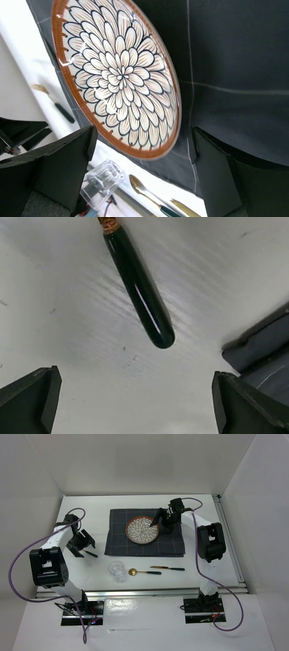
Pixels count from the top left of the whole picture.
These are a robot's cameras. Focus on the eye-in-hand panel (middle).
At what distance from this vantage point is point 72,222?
156 mm

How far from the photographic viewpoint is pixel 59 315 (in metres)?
0.19

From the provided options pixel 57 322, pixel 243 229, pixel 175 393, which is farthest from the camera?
pixel 175 393

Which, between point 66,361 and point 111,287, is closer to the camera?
point 111,287

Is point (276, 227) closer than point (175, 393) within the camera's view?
Yes

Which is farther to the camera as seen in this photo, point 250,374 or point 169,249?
point 250,374

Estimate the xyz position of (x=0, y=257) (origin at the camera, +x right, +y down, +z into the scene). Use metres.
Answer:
(-0.070, -0.033, 0.163)

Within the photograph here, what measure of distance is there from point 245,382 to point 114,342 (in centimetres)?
10.2

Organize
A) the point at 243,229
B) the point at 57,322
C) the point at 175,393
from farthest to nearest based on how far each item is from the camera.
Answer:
the point at 175,393
the point at 57,322
the point at 243,229

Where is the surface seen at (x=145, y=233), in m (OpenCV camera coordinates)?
(0.001, -0.045, 0.164)

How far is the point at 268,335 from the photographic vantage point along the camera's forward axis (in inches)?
8.34

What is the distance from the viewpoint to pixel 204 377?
24.1 centimetres

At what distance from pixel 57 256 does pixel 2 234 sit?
0.03 m

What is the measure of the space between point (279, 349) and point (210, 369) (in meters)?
0.05

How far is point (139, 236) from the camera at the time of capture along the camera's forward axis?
0.540 feet

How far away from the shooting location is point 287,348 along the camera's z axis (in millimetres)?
217

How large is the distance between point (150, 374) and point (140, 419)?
0.06 meters

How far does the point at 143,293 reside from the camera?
0.584 feet

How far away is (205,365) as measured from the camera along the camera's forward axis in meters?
0.23

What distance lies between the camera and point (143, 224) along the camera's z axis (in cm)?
16.1

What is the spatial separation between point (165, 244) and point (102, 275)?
1.44 inches

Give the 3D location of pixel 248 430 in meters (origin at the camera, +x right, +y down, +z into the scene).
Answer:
(0.032, 0.032, 0.100)

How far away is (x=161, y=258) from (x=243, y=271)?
4.8 centimetres
